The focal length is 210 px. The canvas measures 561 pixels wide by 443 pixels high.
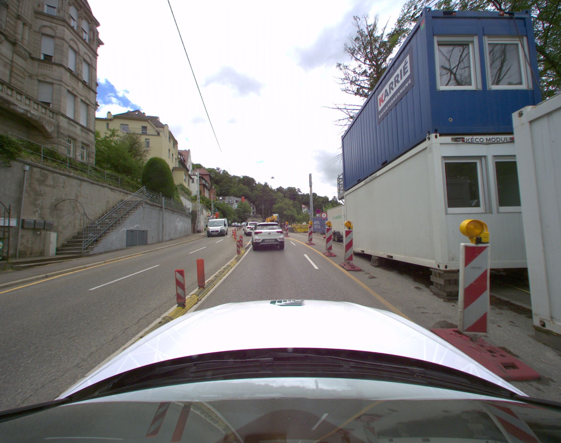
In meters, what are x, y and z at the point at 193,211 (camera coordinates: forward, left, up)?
(35.96, 15.58, 1.49)

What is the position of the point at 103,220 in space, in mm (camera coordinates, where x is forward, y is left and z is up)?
(13074, 11261, -39)

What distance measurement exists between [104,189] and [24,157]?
4.31 m

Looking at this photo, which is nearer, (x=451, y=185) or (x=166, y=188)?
(x=451, y=185)

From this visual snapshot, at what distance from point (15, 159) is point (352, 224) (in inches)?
570

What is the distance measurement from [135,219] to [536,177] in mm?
18125

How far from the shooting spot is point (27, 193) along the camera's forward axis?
929cm

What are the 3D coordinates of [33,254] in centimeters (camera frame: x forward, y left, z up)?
(960, 1146, -157)

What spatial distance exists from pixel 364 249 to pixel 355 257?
2.62 feet

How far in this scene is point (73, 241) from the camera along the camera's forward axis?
444 inches

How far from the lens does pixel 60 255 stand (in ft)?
34.3

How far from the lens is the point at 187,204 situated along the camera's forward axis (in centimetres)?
3375

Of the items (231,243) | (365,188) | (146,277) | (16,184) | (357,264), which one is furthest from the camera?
(231,243)

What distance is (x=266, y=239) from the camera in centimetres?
1095

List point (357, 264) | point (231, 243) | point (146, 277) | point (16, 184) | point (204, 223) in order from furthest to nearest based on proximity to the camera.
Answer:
point (204, 223), point (231, 243), point (16, 184), point (357, 264), point (146, 277)

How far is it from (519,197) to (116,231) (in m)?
16.7

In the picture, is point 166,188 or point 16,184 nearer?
point 16,184

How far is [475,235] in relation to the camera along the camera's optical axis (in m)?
4.38

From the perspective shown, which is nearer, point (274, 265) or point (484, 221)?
point (484, 221)

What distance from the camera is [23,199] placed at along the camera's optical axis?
9.11 meters

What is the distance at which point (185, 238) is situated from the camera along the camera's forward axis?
2162 centimetres

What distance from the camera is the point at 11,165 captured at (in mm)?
8655

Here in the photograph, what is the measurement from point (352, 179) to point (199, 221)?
27.5m
